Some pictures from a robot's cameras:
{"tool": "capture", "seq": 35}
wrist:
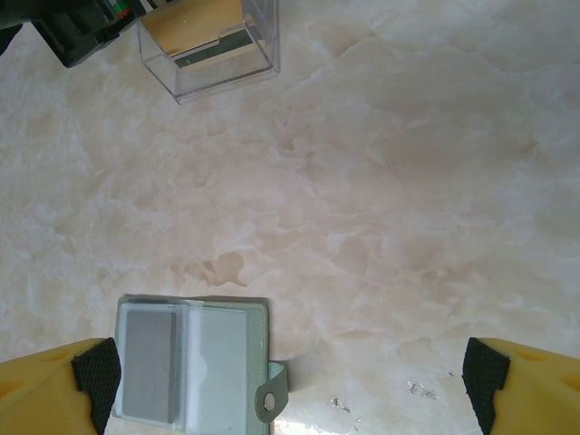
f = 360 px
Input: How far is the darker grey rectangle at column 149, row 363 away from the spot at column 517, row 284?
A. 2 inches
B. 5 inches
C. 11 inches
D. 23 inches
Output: C
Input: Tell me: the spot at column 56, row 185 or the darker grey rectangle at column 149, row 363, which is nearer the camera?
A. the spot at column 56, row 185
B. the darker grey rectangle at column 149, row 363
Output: B
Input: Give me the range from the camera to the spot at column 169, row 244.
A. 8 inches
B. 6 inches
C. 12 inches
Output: C
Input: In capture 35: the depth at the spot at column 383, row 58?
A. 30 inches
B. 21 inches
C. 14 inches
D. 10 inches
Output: D
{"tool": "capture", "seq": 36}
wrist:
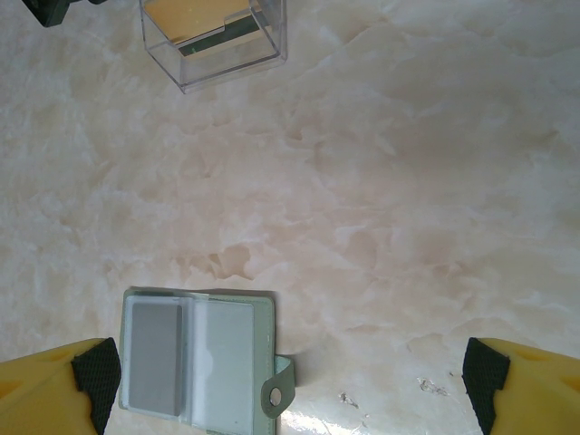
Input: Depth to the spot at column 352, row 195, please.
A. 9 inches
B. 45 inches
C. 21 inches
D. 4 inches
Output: A
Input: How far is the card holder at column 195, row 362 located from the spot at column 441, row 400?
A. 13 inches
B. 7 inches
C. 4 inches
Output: B
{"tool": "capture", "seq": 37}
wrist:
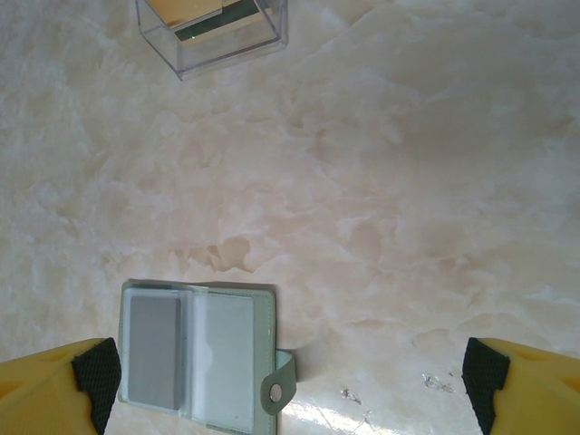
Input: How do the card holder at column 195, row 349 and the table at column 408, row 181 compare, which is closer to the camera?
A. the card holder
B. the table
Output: B
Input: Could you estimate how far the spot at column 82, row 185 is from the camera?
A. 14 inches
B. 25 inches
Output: A
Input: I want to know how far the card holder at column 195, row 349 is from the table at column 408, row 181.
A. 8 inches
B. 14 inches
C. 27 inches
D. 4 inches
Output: A
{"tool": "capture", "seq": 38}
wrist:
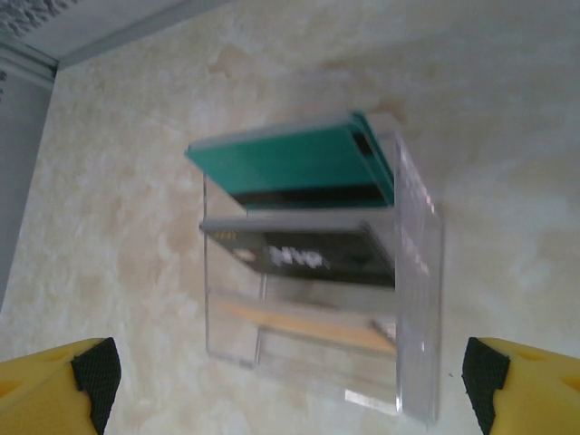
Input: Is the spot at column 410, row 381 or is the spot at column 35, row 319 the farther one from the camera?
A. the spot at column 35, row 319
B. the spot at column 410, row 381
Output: A
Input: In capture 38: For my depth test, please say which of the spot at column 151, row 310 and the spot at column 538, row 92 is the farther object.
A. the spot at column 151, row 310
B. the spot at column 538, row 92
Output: A
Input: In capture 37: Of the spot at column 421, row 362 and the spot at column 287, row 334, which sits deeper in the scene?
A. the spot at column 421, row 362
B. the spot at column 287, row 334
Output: B
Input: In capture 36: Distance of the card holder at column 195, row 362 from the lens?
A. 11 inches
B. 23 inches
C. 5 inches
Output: A
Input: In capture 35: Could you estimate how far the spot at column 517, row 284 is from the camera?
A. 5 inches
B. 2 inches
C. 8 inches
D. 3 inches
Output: C
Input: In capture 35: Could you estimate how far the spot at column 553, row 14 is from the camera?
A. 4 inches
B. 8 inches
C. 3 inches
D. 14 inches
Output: B
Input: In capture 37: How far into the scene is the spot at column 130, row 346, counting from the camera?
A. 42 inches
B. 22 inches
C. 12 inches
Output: C
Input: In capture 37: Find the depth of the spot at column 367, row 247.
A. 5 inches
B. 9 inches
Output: B
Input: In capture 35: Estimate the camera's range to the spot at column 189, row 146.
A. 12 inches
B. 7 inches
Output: A
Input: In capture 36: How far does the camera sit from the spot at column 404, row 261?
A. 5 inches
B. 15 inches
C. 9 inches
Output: C
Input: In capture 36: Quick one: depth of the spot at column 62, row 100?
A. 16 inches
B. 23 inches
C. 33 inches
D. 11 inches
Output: A
